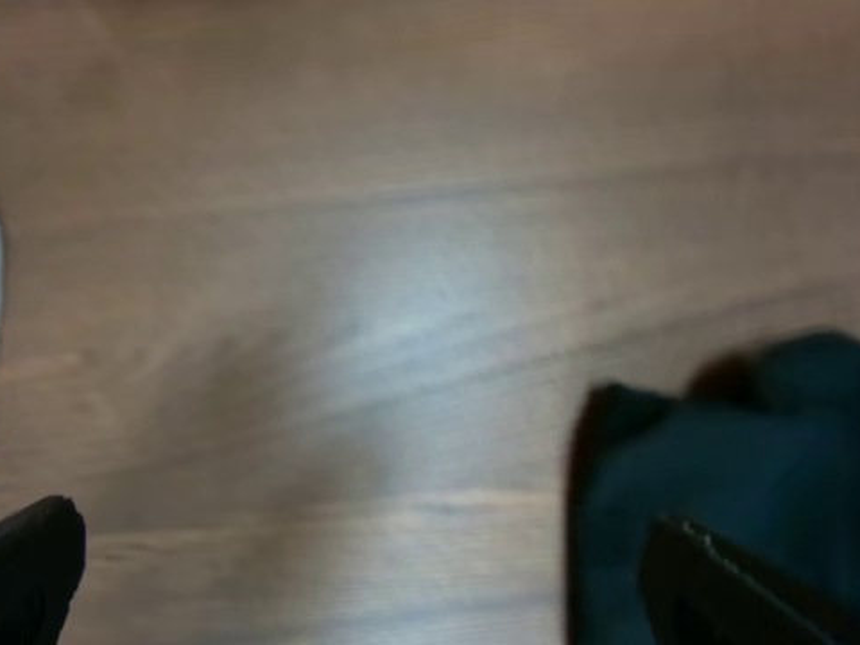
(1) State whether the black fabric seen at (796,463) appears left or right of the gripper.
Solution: right
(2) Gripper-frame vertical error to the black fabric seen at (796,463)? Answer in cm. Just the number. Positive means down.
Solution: 17.1
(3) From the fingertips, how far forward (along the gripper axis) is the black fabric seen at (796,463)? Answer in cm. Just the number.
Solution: 22.3
